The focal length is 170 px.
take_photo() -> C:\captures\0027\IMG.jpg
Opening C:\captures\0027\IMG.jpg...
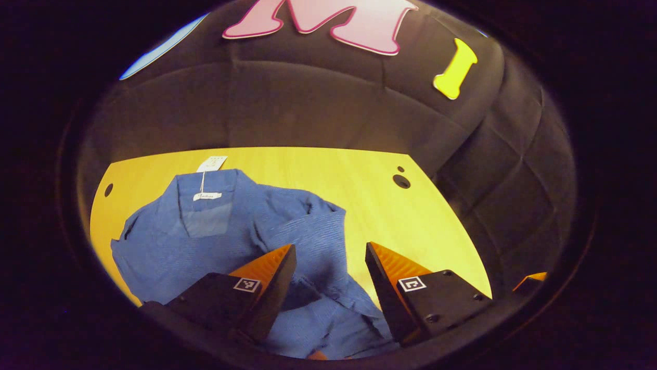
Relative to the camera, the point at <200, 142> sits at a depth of 12.0 inches.
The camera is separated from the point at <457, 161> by 22.9 inches.
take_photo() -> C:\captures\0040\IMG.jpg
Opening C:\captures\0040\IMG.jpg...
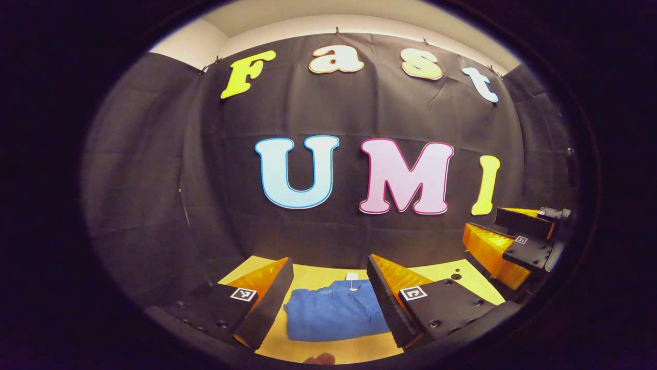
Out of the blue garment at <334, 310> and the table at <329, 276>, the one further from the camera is the table.
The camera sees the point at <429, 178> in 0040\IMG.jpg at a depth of 20.8 inches.
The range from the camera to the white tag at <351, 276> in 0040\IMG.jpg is 23.7 inches.
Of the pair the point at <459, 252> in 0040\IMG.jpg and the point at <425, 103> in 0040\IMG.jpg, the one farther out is the point at <459, 252> in 0040\IMG.jpg.
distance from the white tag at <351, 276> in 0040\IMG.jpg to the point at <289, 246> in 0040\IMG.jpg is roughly 12.8 inches
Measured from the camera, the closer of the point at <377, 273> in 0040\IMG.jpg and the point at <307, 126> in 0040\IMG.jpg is the point at <377, 273> in 0040\IMG.jpg.
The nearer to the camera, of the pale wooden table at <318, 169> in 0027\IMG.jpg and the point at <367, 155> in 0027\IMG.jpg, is the pale wooden table at <318, 169> in 0027\IMG.jpg.
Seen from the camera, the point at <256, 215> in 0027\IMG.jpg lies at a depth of 9.7 inches.
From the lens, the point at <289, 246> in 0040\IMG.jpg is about 28.1 inches away.
